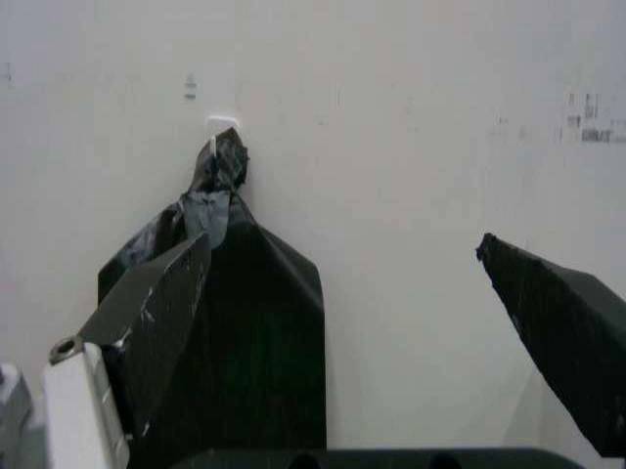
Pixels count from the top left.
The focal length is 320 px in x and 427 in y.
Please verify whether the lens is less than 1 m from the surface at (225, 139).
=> yes
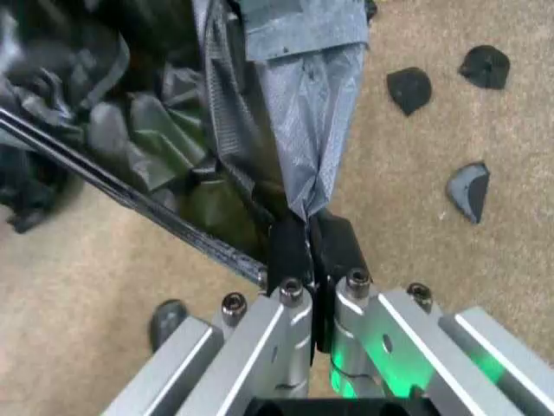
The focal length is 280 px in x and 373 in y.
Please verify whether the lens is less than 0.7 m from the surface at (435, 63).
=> yes
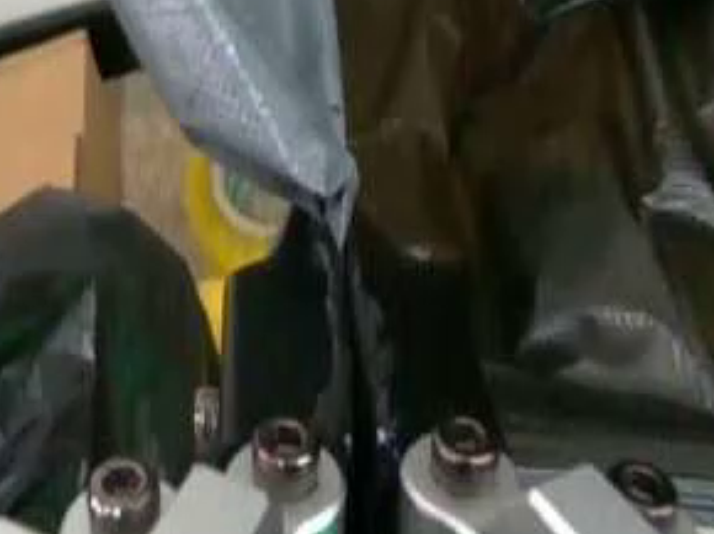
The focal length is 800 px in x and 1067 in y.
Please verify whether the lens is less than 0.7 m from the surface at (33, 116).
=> yes
